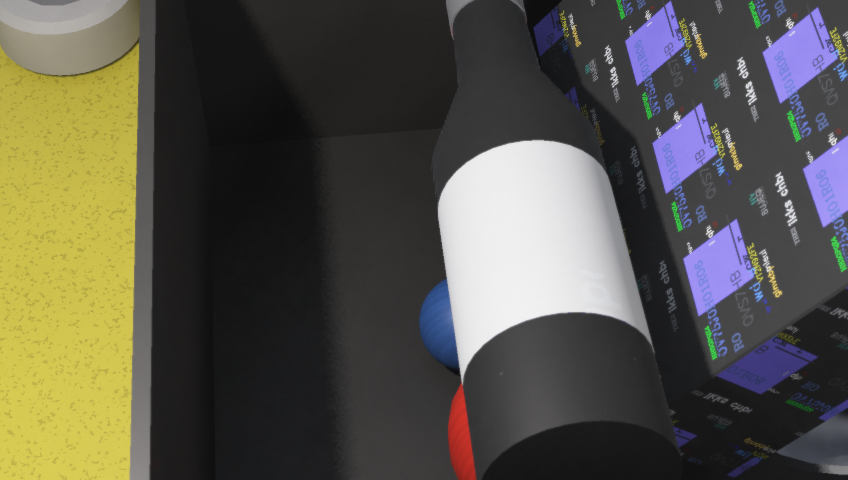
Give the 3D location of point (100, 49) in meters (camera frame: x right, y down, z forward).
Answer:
(-0.155, -0.091, 0.723)

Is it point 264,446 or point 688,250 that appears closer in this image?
point 688,250

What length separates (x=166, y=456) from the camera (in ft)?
1.453

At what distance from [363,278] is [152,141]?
0.625 feet

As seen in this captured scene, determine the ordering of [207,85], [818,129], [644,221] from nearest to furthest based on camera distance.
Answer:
[818,129]
[644,221]
[207,85]

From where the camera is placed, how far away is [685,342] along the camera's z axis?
1.631 ft

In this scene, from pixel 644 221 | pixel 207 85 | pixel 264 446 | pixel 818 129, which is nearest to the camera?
pixel 818 129

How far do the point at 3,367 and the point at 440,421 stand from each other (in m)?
0.184

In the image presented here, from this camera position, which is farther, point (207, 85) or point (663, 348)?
point (207, 85)

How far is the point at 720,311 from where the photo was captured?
489 mm

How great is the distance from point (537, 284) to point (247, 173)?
10.49 inches

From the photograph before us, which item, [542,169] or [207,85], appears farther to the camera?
[207,85]

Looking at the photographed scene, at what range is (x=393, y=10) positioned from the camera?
64.4 centimetres

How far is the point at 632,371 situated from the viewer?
17.16 inches

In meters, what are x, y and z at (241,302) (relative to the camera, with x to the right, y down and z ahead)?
(-0.078, 0.027, 0.644)

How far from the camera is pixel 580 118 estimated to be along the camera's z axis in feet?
1.695

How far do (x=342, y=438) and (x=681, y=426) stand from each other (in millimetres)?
155

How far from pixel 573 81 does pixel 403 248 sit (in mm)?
116

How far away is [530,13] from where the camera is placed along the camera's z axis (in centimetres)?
65.4

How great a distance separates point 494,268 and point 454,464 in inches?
4.42

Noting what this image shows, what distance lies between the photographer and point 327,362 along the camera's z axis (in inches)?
24.61

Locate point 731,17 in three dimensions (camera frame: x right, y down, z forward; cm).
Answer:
(10.9, -7.9, 53.3)

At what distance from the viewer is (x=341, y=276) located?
0.653m
